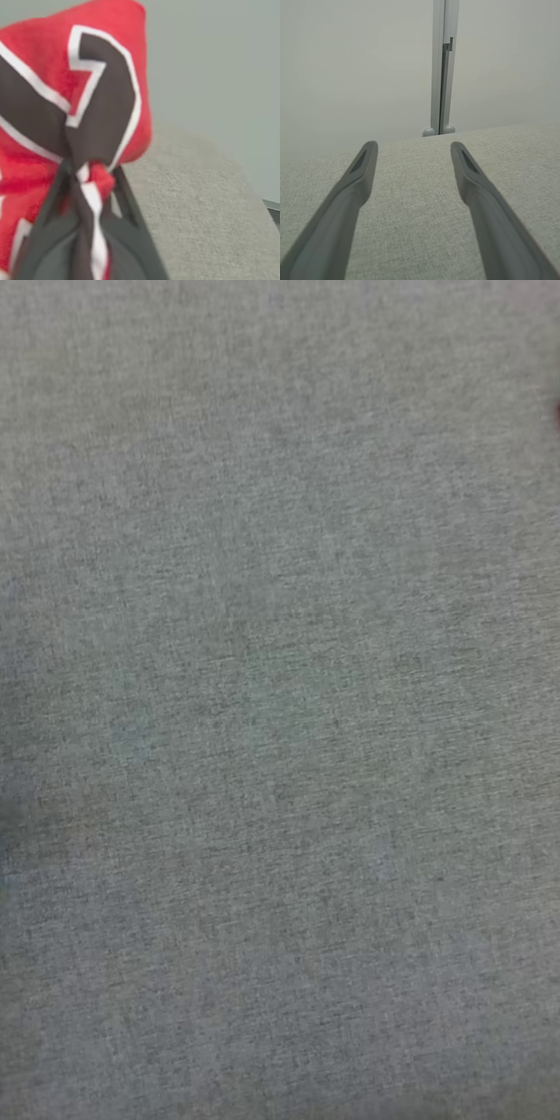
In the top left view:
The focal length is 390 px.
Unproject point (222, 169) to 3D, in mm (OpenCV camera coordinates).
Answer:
(63, 22, 307)

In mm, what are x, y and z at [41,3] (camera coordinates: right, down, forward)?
(-126, -176, 482)

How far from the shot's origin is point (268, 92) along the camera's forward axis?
0.629 metres

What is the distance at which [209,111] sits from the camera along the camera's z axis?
645 millimetres

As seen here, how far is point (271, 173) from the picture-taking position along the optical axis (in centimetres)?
77.0

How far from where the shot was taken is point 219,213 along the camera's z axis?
0.862 ft

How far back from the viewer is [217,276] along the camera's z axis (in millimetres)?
221

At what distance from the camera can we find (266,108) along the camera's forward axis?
25.73 inches

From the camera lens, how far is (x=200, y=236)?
0.238 m

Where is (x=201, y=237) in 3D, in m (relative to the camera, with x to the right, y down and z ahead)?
(0.037, 0.058, 0.237)

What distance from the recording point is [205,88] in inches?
23.95

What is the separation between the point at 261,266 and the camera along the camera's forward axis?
0.245 m
